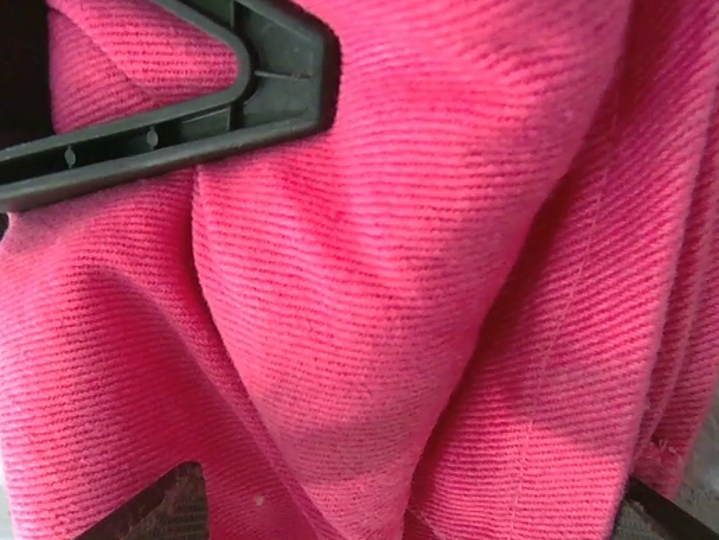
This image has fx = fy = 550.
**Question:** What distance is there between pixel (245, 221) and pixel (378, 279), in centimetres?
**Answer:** About 2.6cm.

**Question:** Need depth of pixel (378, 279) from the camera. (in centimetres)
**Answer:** About 7.2cm.

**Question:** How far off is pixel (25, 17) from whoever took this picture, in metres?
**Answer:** About 0.103m.

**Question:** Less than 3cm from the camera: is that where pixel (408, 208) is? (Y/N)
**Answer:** N.

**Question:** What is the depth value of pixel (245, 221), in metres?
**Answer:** About 0.086m.

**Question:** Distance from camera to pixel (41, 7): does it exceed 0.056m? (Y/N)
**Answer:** Y.

